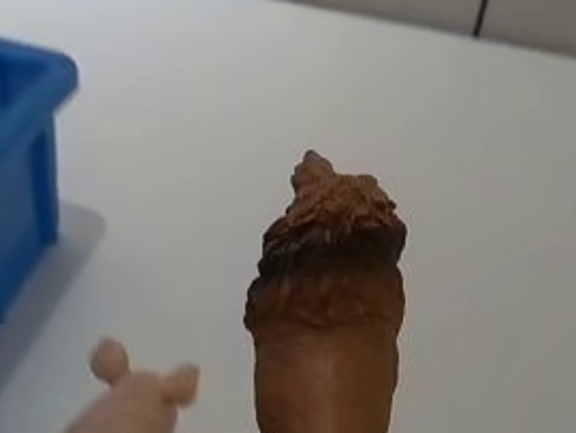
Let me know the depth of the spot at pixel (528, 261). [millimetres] 357 millimetres
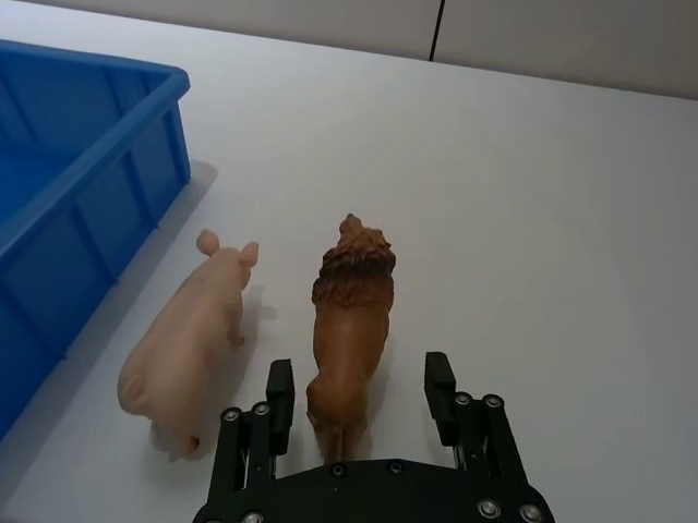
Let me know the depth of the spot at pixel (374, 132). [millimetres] 363 millimetres
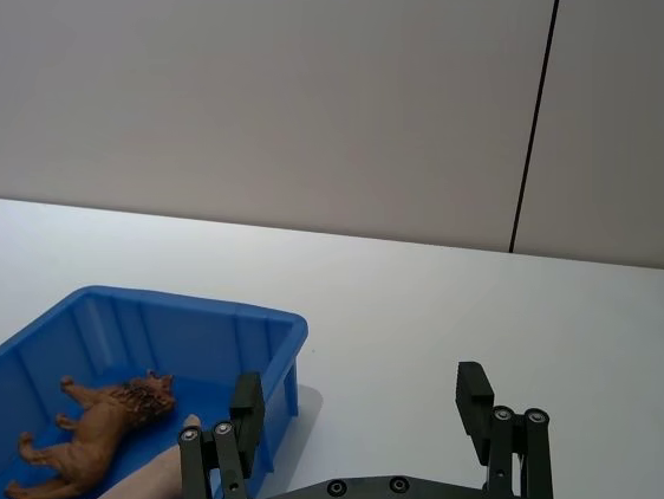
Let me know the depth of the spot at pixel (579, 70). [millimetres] 434 millimetres
